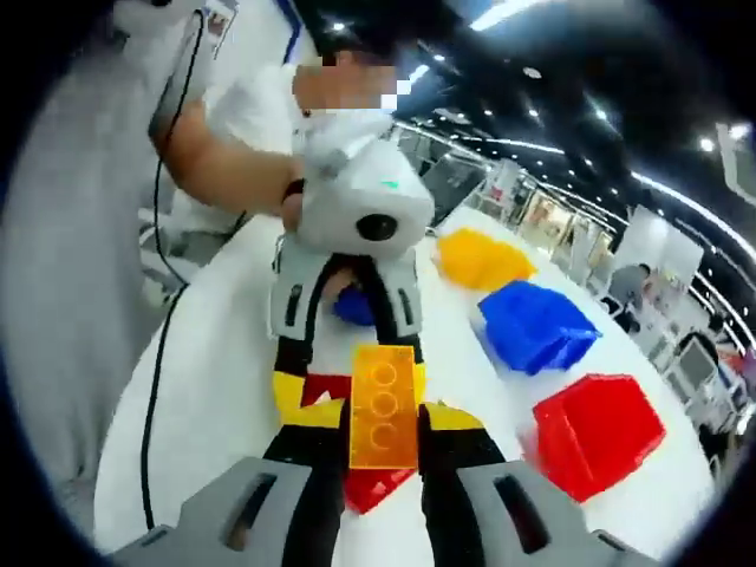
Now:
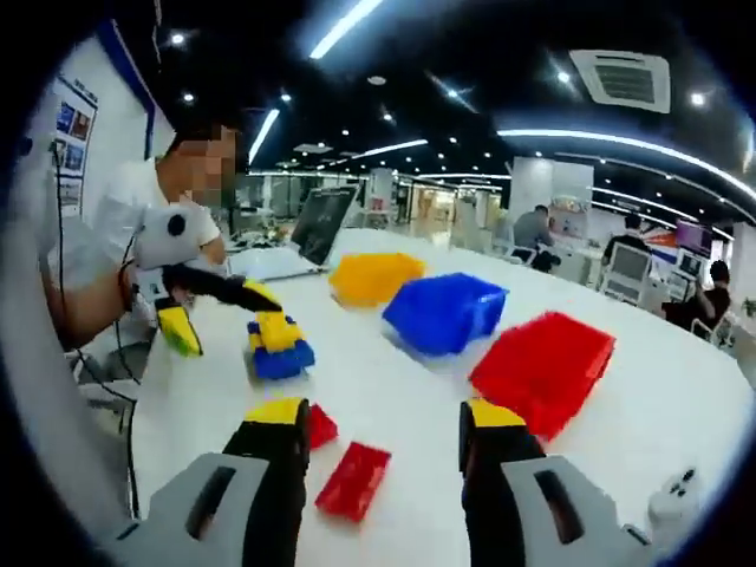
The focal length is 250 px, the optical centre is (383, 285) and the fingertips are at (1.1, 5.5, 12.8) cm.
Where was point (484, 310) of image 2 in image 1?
[571, 343]
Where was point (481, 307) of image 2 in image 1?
[571, 339]
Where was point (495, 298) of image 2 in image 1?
[588, 336]
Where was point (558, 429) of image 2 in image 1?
[590, 495]
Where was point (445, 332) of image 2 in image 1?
[529, 348]
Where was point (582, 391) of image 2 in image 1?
[624, 471]
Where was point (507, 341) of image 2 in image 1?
[586, 386]
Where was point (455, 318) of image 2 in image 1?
[545, 338]
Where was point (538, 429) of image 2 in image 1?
[573, 488]
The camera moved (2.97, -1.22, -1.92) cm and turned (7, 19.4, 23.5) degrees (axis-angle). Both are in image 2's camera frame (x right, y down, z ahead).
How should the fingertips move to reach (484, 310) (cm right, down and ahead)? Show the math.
Match in image 1: (571, 343)
Lens distortion: too large to triangulate
Depth by eye ≈ 33.8 cm
Right of the camera ≈ 14.6 cm
Down from the camera ≈ 3.6 cm
From the fingertips = (right, down, depth) - fingertips = (14.6, 3.6, 33.8) - (1.1, 5.5, 12.8) = (13.5, -1.9, 21.0) cm
Is that point where the fingertips would close? no
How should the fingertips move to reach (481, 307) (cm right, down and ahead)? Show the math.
Match in image 1: (571, 339)
Lens distortion: too large to triangulate
Depth by eye ≈ 32.5 cm
Right of the camera ≈ 13.5 cm
Down from the camera ≈ 3.1 cm
From the fingertips = (right, down, depth) - fingertips = (13.5, 3.1, 32.5) - (1.1, 5.5, 12.8) = (12.4, -2.4, 19.7) cm
Is that point where the fingertips would close? no
